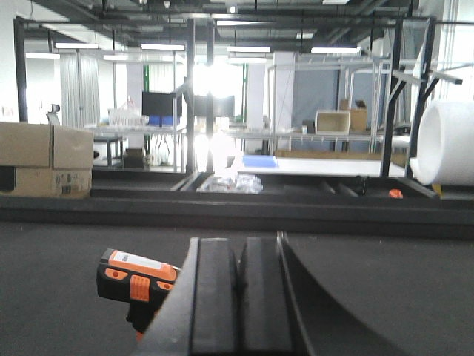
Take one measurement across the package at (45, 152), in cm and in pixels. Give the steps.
Actual size ≈ 22.0 cm
Opposite edges: (44, 196), (47, 125)
Size in pixels = √((47 − 44)² + (196 − 125)²) = 71 px
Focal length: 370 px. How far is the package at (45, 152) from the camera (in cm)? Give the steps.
Depth = focal length × actual size ÷ size in pixels = 370 × 22.0 ÷ 71 = 114.6 cm
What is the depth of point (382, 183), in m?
2.049
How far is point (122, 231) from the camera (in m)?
1.035
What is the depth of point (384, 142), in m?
2.148
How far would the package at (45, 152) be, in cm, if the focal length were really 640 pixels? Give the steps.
Depth = focal length × actual size ÷ size in pixels = 640 × 22.0 ÷ 71 = 198.3 cm
